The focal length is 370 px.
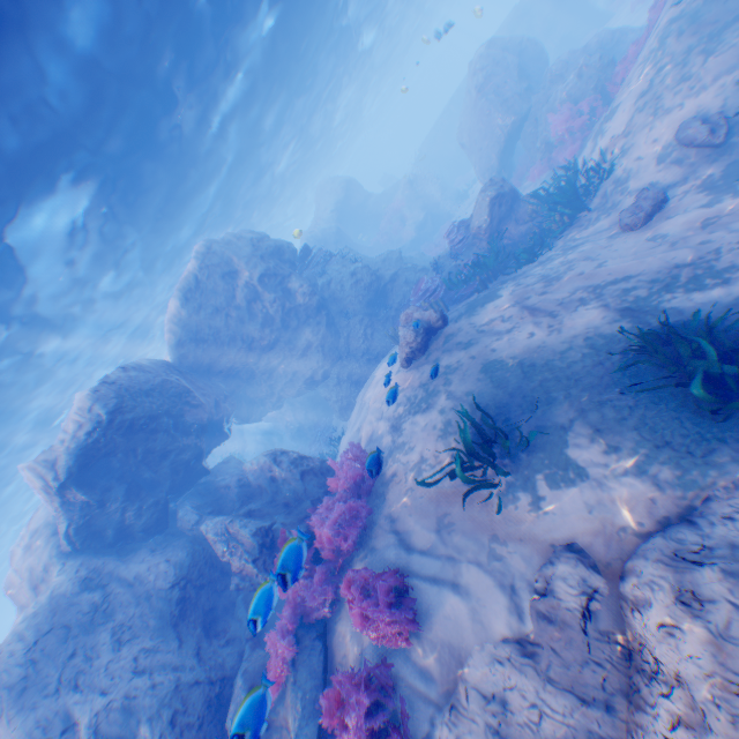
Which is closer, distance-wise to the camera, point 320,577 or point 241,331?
point 320,577

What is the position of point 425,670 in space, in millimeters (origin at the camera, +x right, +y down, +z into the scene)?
(779, 4185, 5141)

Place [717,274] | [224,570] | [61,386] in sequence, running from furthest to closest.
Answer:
[61,386]
[224,570]
[717,274]

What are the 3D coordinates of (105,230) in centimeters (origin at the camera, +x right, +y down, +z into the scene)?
(-975, -514, 1366)

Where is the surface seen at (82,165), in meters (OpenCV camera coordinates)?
(-8.23, -5.84, 10.59)

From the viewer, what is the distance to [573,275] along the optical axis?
8.55 metres

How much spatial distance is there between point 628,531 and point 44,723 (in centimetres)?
1020

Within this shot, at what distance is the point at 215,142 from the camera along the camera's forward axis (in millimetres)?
16625

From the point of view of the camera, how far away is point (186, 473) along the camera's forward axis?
11.3 metres

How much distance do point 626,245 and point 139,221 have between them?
17195mm

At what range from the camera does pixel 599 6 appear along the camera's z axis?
3133cm

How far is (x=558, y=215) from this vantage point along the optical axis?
12.1m

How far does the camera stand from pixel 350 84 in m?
30.4

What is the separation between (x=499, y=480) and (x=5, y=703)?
32.4ft

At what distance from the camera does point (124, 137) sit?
1134cm

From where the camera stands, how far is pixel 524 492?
5766 millimetres

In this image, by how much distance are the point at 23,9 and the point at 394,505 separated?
1155 centimetres

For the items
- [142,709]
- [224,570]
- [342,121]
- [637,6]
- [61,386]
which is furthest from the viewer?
[342,121]

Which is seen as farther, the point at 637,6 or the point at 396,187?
the point at 396,187

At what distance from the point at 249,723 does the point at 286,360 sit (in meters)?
12.7

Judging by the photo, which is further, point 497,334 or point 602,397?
point 497,334

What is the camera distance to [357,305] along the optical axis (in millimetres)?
16484

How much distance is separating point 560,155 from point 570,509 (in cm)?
1654
